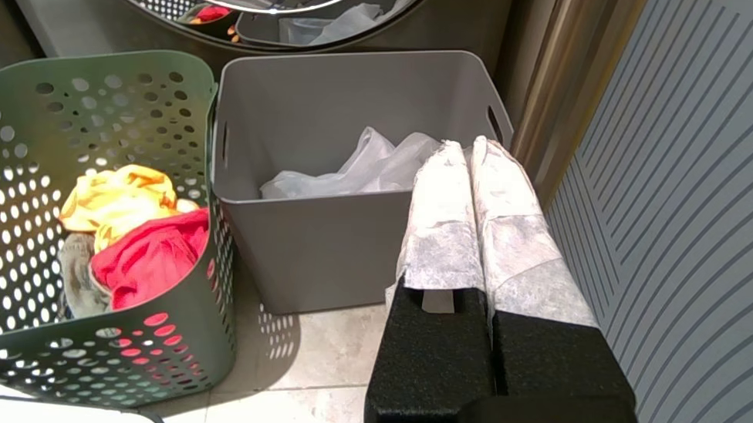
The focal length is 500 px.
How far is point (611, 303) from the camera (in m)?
0.353
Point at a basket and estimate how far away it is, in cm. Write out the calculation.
Position in the image: (86, 106)
Edge pixels: (83, 57), (83, 405)
Apparent size = 405 − 57 = 348 px
True size ≈ 41.7 cm
Distance = focal length × true size ÷ apparent size = 500 × 41.7 ÷ 348 = 59.9 cm
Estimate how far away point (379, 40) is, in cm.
70.2
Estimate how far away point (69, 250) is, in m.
0.662
